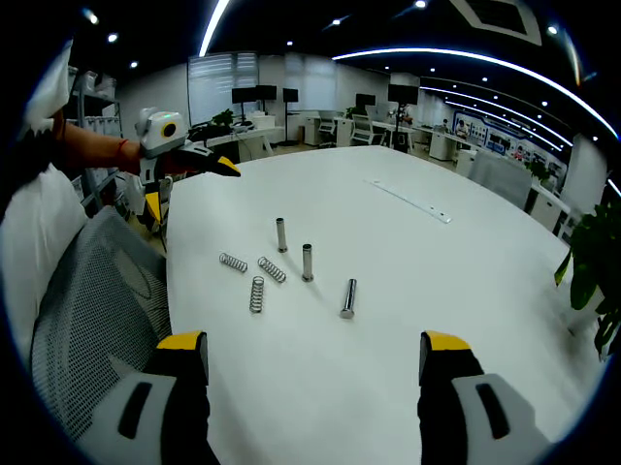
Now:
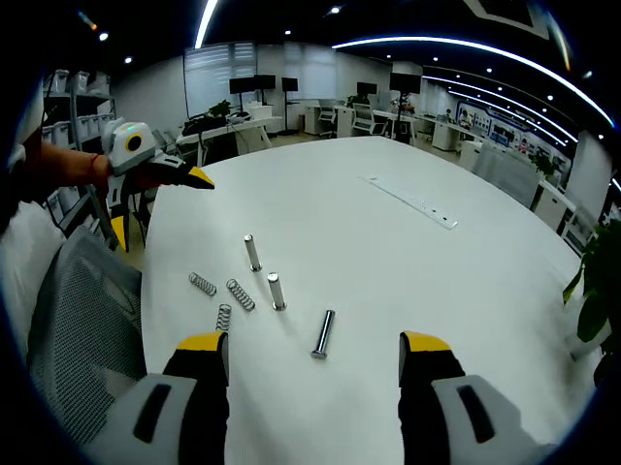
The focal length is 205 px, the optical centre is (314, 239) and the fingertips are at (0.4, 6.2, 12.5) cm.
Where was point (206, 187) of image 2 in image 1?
[233, 175]
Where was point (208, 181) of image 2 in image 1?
[235, 169]
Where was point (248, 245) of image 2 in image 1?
[279, 226]
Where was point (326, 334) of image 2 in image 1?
[352, 296]
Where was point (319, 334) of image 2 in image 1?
[346, 297]
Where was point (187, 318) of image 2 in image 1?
[220, 291]
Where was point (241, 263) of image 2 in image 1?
[268, 246]
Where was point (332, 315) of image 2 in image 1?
[355, 283]
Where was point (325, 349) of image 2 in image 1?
[352, 308]
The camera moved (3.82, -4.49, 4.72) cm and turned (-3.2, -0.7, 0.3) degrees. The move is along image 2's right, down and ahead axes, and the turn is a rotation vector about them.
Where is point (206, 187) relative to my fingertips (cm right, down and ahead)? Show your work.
Match in image 1: (233, 175)
Lens distortion: too large to triangulate
Depth ≈ 26.7 cm
Right of the camera ≈ -16.2 cm
Down from the camera ≈ -7.8 cm
From the fingertips = (right, down, depth) − fingertips = (-16.2, -7.8, 26.7) − (0.4, 6.2, 12.5) = (-16.6, -14.0, 14.2) cm
If I closed now, would that point be between the fingertips? no
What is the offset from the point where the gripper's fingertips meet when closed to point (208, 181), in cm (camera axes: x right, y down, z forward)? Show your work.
Match in image 1: (235, 169)
Lens distortion: too large to triangulate
Depth ≈ 26.3 cm
Right of the camera ≈ -15.7 cm
Down from the camera ≈ -8.6 cm
From the fingertips = (right, down, depth) − fingertips = (-15.7, -8.6, 26.3) − (0.4, 6.2, 12.5) = (-16.1, -14.8, 13.8) cm
If I closed now, would that point be between the fingertips? no
